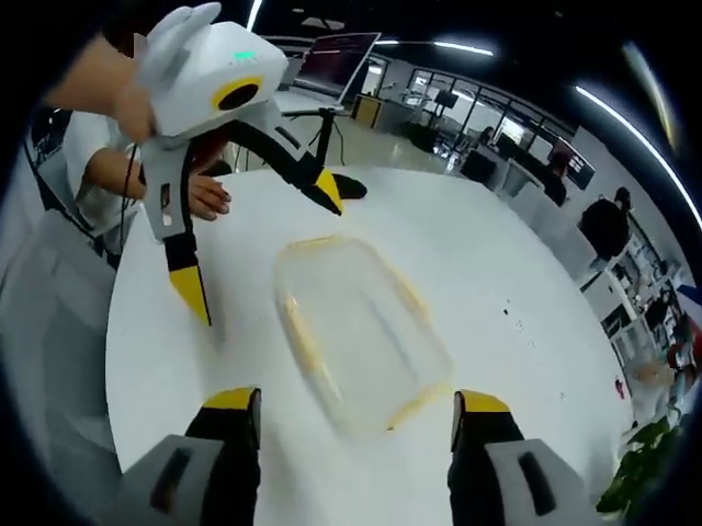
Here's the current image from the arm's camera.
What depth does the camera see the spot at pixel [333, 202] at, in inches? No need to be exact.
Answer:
8
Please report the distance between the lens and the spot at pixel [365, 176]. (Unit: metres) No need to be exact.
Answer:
0.53
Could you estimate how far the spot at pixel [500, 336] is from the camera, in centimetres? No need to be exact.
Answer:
30
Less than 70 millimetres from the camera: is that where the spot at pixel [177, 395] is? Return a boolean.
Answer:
False
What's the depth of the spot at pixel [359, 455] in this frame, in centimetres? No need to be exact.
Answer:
17
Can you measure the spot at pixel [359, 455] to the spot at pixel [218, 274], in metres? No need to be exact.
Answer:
0.26
